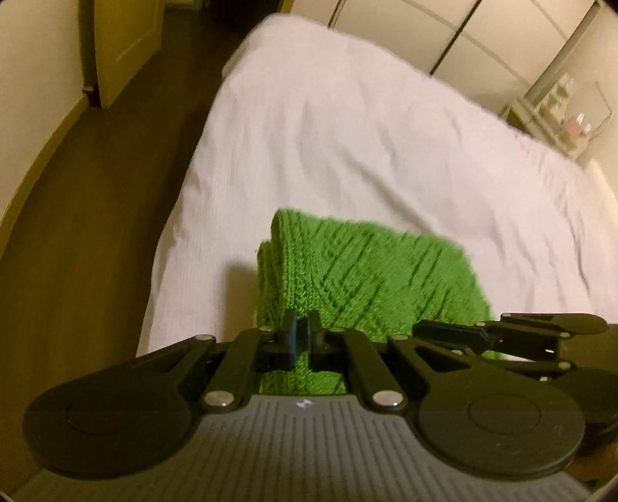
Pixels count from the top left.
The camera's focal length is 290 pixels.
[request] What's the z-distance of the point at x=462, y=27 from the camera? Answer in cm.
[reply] 122.9 cm
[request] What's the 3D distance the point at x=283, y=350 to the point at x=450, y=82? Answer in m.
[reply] 2.198 m
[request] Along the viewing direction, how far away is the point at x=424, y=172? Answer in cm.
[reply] 40.5 cm
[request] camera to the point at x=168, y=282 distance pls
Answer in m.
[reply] 0.223 m
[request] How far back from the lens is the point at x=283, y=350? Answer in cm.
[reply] 9.5 cm
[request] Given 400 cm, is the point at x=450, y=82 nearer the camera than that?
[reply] yep
